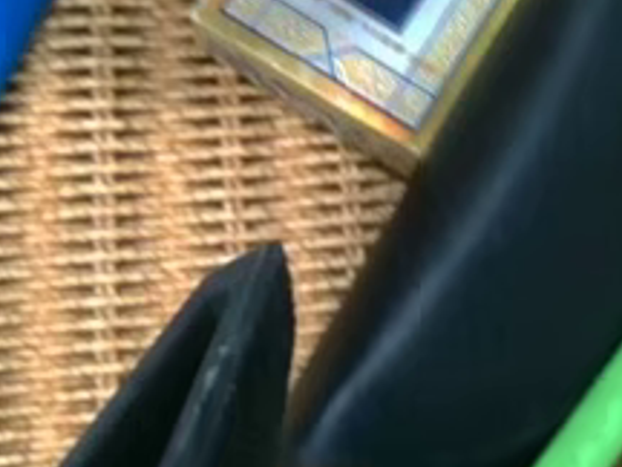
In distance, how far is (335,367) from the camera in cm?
19.5

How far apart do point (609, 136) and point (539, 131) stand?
0.017 m

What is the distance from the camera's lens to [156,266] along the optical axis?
0.234m

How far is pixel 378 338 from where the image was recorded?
194 mm

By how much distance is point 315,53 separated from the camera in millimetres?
224

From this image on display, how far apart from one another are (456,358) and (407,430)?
1.8 centimetres

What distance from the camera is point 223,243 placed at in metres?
0.234

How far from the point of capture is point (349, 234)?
0.236 m

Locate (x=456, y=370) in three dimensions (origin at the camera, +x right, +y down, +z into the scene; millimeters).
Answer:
(31, 29, 194)

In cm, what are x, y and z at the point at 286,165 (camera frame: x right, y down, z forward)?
(-0.5, -1.7, 23.9)

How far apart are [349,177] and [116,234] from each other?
0.057 metres

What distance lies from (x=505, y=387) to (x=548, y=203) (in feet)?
0.138

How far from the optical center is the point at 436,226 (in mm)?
201

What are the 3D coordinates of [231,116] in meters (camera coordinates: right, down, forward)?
(-0.018, -0.028, 0.240)

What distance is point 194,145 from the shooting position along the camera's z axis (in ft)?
0.790

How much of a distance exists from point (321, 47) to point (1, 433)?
4.46 inches

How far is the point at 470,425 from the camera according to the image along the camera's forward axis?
19.4cm
